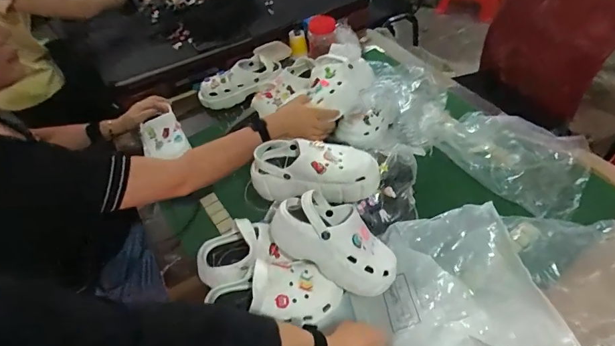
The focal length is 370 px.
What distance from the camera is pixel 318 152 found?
709mm

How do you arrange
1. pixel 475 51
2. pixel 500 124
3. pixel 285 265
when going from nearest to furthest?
pixel 285 265, pixel 500 124, pixel 475 51

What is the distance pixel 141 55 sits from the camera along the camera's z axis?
1250 mm

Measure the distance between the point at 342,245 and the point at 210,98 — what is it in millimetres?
641

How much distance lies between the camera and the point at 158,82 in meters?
1.136

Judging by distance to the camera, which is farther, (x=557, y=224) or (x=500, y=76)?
(x=500, y=76)

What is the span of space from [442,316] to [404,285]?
0.109 meters

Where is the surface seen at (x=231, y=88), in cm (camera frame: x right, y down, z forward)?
(-21.7, -24.0, 105.7)

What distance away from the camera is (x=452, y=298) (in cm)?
61.4

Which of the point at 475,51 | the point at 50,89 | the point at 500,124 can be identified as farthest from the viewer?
the point at 475,51

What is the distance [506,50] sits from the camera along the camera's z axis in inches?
57.30

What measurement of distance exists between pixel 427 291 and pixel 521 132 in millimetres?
493

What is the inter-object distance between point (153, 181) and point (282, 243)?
0.269 metres

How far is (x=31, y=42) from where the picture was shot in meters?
1.065

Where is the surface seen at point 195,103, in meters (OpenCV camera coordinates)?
(-0.328, -0.203, 1.086)

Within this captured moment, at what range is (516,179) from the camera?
82.5 cm

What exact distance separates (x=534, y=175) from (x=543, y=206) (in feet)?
0.276

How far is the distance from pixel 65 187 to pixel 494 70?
4.965 feet

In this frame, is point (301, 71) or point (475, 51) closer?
point (301, 71)

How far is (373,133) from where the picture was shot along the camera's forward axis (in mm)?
893

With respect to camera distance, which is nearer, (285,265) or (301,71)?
(285,265)

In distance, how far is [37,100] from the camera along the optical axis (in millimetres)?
1260

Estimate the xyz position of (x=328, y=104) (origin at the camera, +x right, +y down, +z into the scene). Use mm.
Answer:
(47, -157, 844)
